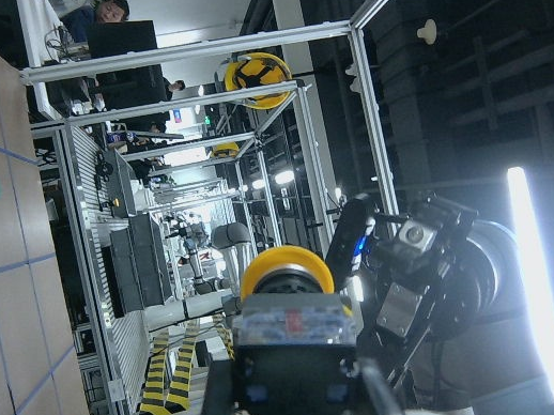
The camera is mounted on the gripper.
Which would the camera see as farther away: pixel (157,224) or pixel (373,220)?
Pixel (157,224).
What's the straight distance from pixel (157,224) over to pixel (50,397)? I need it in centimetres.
~120.7 cm.
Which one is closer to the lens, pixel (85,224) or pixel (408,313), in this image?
Pixel (408,313).
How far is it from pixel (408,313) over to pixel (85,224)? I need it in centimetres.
~171.1 cm.
